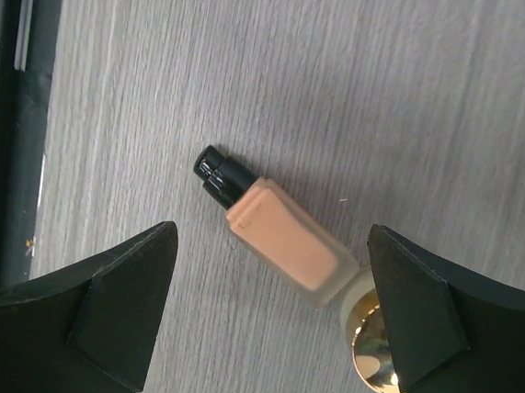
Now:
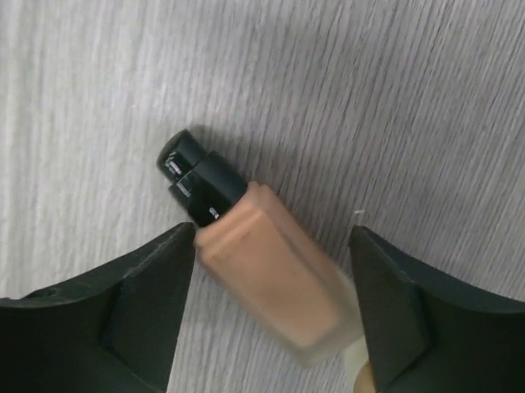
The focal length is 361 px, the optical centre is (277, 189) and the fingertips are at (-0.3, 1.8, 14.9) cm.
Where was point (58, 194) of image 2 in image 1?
[126, 194]
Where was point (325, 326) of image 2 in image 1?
[327, 271]
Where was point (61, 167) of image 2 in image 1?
[129, 174]
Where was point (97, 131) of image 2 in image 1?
[155, 148]
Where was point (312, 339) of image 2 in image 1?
[318, 282]
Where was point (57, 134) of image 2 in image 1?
[128, 151]
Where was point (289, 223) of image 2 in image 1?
[289, 199]
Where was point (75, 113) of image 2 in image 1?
[141, 136]
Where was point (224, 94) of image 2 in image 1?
[243, 119]
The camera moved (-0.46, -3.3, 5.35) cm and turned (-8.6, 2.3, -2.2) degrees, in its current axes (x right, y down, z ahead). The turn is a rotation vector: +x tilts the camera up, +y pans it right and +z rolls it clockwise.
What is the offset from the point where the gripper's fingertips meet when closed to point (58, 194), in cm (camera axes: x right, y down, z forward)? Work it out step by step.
Match in image 1: (126, 194)
Lens distortion: small
Corrected for the turn = (126, 194) rotated by (8.6, -2.3, 2.2) degrees = (108, 133)
Disparity in y = 133 − 194 = -61 px
Pixels from centre = 133 − 189 = -56 px
Depth = (focal length × move down − pixels from centre × move ahead) ÷ disparity = (361 × (-3.3) − (-56) × 5.35) ÷ (-61) = (-1191.3 − (-299.6)) ÷ (-61) = -891.7 ÷ (-61) = 14.6 cm
Right of the camera = (x − centre x) × depth ÷ focal length = (58 − 277) × 14.6 ÷ 361 = -8.9 cm
Down from the camera = (y − centre y) × depth ÷ focal length = (194 − 189) × 14.6 ÷ 361 = 0.2 cm
Offset = (right, down, depth) − fingertips = (-8.9, 0.2, 14.6) − (-0.3, 1.8, 14.9) = (-8.6, -1.6, -0.3) cm
Between the fingers? no
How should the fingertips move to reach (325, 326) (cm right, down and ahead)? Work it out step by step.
Match in image 1: (327, 271)
Lens distortion: small
Corrected for the turn = (327, 271) rotated by (8.6, -2.3, 2.2) degrees = (309, 217)
Disparity in y = 217 − 326 = -109 px
Pixels from centre = 217 − 189 = 28 px
Depth = (focal length × move down − pixels from centre × move ahead) ÷ disparity = (361 × (-3.3) − 28 × 5.35) ÷ (-109) = (-1191.3 − 149.8) ÷ (-109) = -1341.1 ÷ (-109) = 12.3 cm
Right of the camera = (x − centre x) × depth ÷ focal length = (325 − 277) × 12.3 ÷ 361 = 1.6 cm
Down from the camera = (y − centre y) × depth ÷ focal length = (326 − 189) × 12.3 ÷ 361 = 4.7 cm
Offset = (right, down, depth) − fingertips = (1.6, 4.7, 12.3) − (-0.3, 1.8, 14.9) = (1.9, 2.9, -2.6) cm
Between the fingers? maybe
